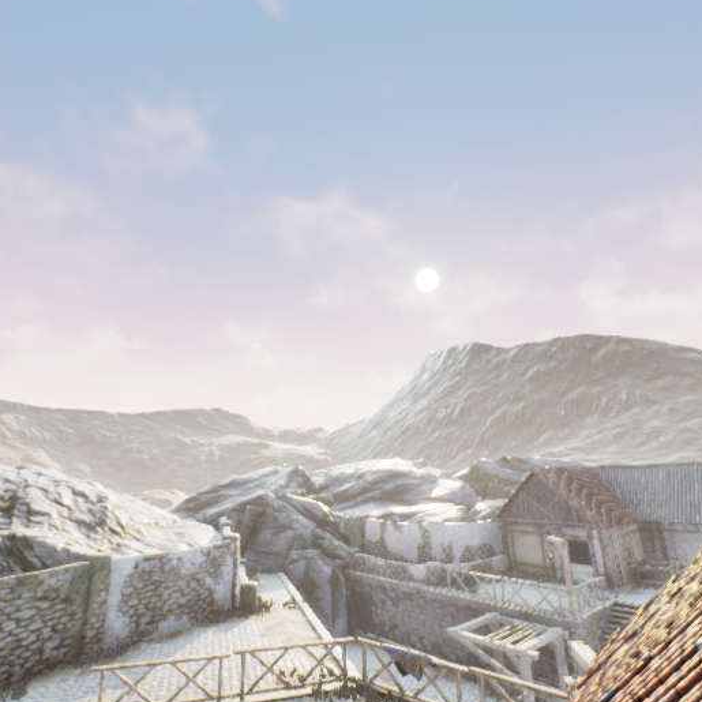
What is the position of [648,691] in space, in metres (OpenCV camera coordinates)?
(2.17, 2.51, 3.27)

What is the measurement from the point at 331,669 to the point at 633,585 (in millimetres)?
18411

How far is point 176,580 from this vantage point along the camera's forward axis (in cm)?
1748

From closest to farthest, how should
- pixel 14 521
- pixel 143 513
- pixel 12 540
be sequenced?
pixel 12 540 → pixel 14 521 → pixel 143 513

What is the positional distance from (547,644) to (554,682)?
50.0 inches

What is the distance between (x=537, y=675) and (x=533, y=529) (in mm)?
8317

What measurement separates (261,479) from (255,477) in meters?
0.63

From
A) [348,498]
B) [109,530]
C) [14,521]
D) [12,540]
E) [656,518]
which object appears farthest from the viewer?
[348,498]

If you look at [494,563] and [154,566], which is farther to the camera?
[494,563]

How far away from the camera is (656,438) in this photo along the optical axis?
8063cm

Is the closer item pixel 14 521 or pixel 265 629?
pixel 265 629

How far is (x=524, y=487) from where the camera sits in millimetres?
26001

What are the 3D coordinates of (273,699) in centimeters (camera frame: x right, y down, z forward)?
(-212, 946, 1172)

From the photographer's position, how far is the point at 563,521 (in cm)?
2416

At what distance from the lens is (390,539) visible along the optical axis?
26929 millimetres

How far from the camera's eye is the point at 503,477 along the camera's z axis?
1736 inches

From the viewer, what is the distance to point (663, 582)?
2318 cm

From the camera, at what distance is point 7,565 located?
50.6 ft

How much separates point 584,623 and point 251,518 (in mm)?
20054

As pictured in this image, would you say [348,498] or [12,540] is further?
[348,498]

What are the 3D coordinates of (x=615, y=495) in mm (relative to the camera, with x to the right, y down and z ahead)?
(16353, 9076, 27640)

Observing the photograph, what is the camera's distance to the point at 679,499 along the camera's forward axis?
25.2m

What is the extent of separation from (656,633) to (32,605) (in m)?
17.0
